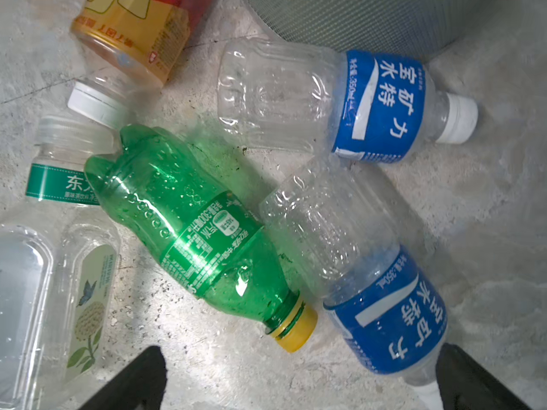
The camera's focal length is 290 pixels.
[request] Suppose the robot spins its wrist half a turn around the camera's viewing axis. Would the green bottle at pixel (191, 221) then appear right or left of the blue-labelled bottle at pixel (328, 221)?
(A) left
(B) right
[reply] (B)
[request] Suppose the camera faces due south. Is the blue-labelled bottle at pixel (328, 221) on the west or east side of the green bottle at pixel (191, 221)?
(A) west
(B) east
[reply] (A)
